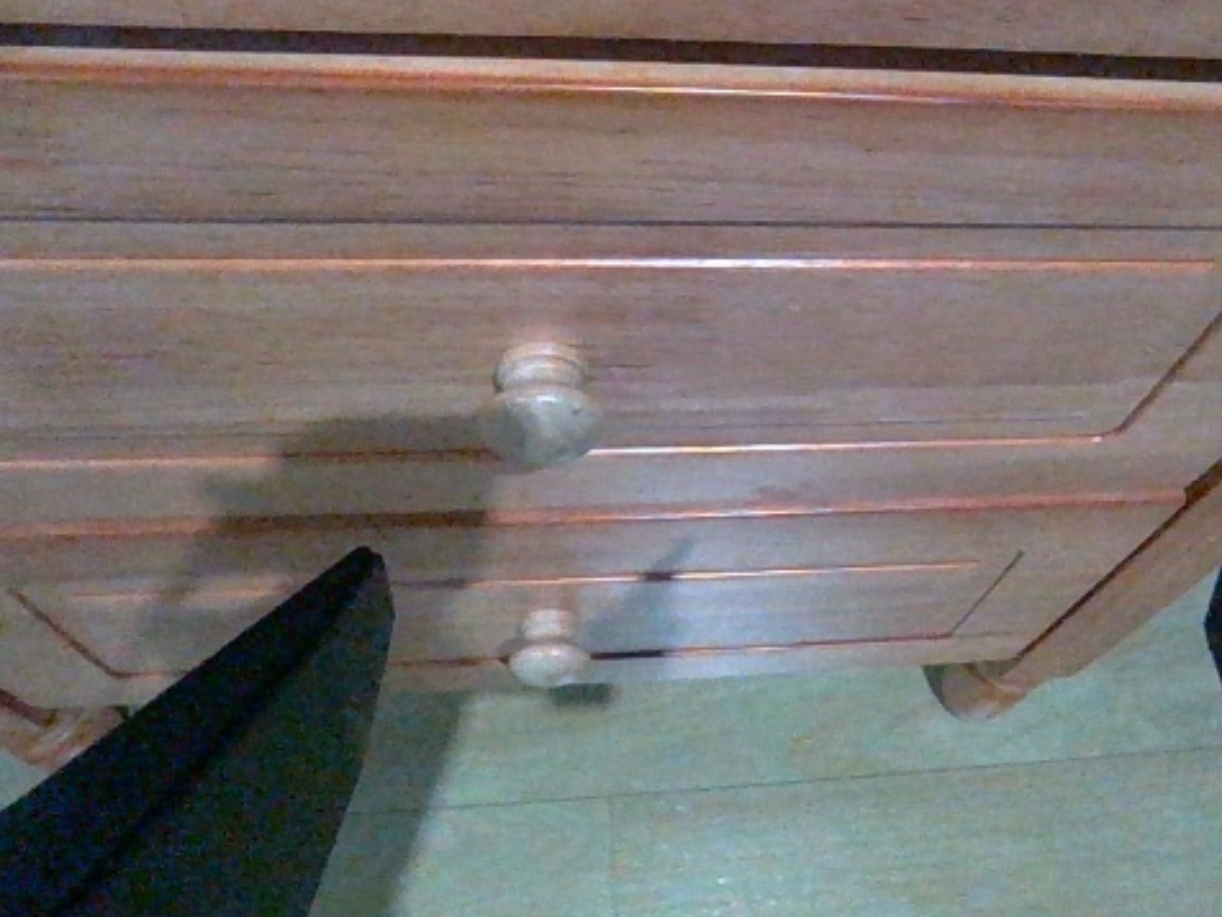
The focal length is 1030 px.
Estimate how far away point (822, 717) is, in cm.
49.7
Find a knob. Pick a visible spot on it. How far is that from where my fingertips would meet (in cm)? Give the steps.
Where the fingertips would meet: at (795, 595), depth: about 10.2 cm
Knob: at (542, 422), depth: about 19.2 cm
Ahead = object depth - fingertip depth = 19.2 - 10.2 = 9.0 cm
Right of the fingertips: about -3.9 cm
Down from the fingertips: about -1.3 cm
Total distance = sqrt(ahead^2 + right^2 + down^2) = sqrt(9.0^2 + (-3.9)^2 + (-1.3)^2) = 9.9 cm
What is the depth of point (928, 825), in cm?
47.5
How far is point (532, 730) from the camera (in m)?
0.482
